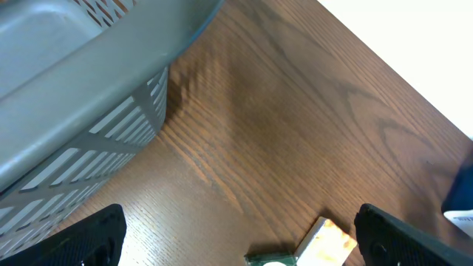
For alignment with the grey basket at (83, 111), the direction of travel is left.
The grey basket lies at roughly 0.079 m from the camera.
